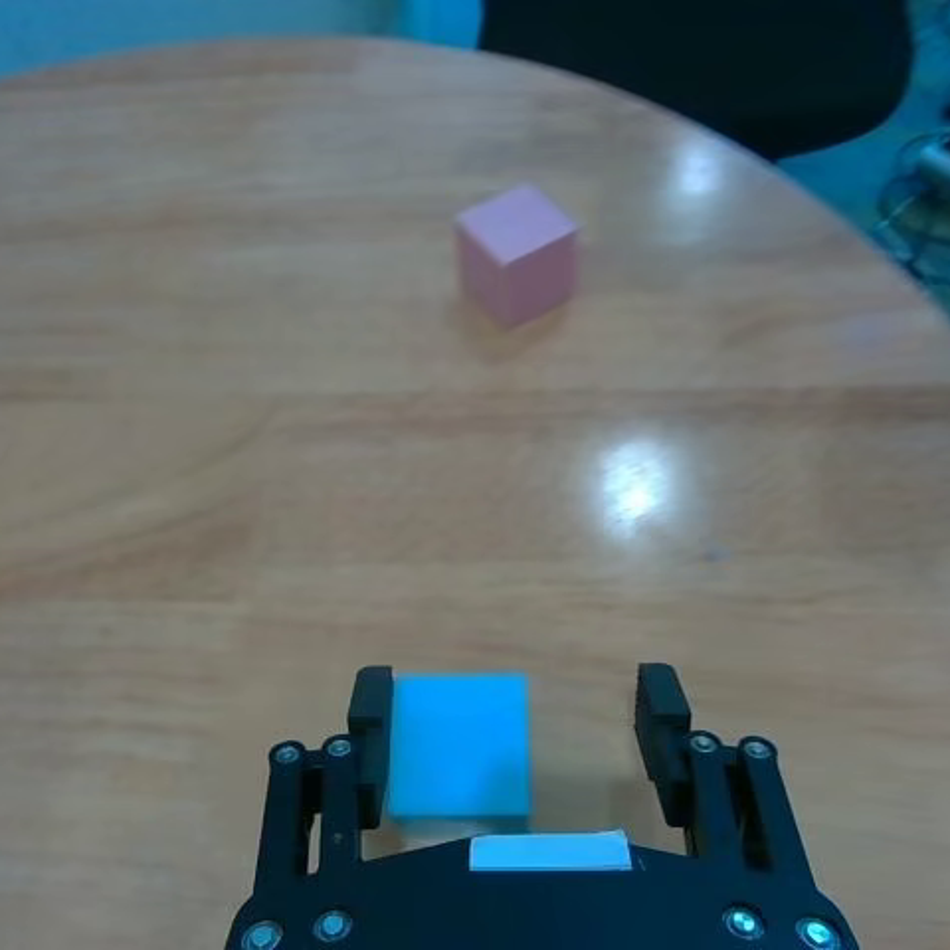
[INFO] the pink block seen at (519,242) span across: 4.5 cm
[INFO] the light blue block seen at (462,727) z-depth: 16.9 cm
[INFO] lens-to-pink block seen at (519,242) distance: 25.2 cm
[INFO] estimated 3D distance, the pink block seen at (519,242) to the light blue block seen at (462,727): 15.6 cm
